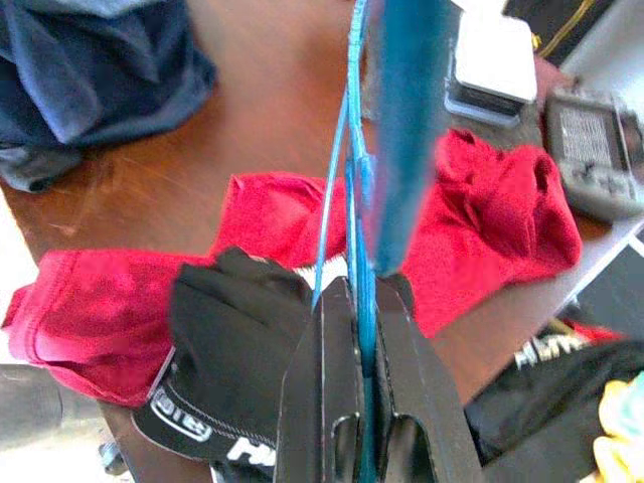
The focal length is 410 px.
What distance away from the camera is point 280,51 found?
505mm

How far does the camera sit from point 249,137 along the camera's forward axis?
1.353 ft

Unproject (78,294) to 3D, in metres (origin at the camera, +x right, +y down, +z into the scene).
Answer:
(-0.154, 0.037, 0.261)

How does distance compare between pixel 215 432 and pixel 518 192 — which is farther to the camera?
pixel 518 192

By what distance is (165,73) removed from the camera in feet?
1.300

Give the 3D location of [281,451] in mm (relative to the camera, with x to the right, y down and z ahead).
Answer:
(-6, 33, 63)

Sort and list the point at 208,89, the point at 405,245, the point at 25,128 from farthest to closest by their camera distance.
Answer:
the point at 208,89
the point at 25,128
the point at 405,245

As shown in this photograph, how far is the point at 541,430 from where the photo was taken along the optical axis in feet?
1.143

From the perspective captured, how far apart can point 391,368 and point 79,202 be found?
13.95 inches

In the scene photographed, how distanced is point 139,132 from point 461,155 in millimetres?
302

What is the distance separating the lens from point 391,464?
0.067 metres

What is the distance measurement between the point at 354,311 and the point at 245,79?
43.5 cm

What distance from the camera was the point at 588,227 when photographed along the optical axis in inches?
14.92

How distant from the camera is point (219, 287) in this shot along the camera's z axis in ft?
0.793

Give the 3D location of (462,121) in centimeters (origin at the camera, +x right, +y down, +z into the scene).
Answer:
(15.5, -12.6, 45.0)

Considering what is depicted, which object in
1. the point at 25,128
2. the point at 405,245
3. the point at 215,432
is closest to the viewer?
the point at 405,245

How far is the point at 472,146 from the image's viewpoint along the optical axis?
1.320 feet

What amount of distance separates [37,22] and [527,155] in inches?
14.61

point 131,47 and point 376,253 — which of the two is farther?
point 131,47

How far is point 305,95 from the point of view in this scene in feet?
1.509

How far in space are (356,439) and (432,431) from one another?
0.039 feet

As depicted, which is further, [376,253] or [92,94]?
[92,94]

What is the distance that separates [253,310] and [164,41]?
29.6cm
